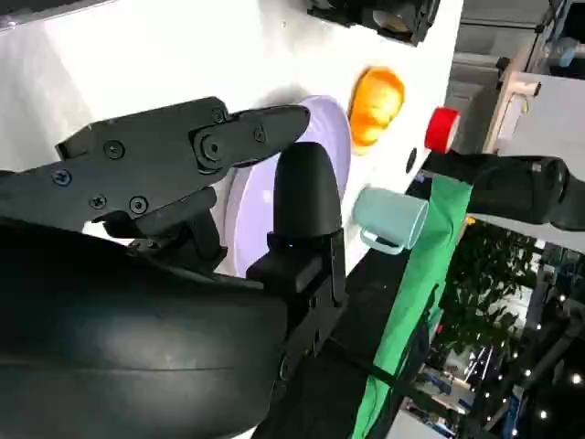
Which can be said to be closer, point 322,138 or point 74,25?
point 74,25

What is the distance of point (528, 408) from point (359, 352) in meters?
4.574

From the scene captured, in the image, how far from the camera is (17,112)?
145 mm

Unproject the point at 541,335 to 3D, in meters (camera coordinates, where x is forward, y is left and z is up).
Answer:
(4.197, -2.944, -1.329)

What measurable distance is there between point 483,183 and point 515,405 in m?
4.091

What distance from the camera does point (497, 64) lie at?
1.855 m

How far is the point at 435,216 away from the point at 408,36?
2.904 ft

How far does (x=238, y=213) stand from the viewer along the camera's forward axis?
10.31 inches

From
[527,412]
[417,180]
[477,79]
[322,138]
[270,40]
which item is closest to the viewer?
[270,40]

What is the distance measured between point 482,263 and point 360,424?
3.279 meters

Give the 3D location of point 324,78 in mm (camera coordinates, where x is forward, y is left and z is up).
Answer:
(344, -30, 140)

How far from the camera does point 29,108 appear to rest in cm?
14.8

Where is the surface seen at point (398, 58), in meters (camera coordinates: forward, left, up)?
(0.491, -0.146, 0.228)

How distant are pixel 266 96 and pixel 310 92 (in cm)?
6.8

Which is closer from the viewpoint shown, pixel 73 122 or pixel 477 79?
pixel 73 122

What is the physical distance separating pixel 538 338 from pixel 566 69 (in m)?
3.384

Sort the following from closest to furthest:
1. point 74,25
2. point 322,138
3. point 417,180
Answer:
point 74,25 → point 322,138 → point 417,180

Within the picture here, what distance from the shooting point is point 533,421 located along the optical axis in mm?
4033

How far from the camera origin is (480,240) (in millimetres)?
3484

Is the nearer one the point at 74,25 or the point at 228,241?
the point at 74,25

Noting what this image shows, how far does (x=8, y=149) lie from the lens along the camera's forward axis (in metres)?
0.146

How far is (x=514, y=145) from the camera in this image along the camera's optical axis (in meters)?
1.996

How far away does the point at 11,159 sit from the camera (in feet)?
0.487
